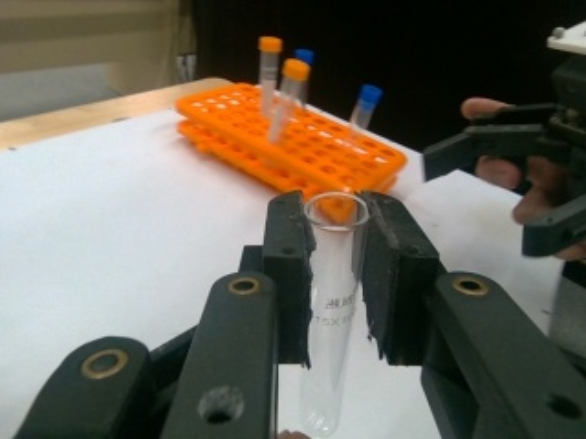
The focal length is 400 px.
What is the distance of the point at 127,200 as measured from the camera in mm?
364

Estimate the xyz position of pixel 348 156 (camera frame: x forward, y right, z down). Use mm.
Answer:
(411, 58, -65)

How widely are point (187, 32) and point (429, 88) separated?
1213 mm

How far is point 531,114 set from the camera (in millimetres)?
282

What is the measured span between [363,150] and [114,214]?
25.6cm

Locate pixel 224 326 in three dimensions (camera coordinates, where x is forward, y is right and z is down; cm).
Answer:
(6.3, -1.1, 1.7)

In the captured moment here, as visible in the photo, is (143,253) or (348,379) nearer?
(348,379)

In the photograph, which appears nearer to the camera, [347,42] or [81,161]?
[81,161]

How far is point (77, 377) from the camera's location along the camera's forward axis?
55 millimetres

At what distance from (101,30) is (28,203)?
4.916 feet

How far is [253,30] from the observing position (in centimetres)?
135.4

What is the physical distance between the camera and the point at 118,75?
71.96 inches

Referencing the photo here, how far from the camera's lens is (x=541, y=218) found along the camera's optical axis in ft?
0.66

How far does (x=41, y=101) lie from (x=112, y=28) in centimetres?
59.9

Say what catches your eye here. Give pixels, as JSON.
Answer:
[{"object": "clear glass tube", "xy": [332, 302]}]

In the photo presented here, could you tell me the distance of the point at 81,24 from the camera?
4.836 ft

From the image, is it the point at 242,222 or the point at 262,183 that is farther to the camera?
the point at 262,183

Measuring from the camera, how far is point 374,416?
0.24 meters
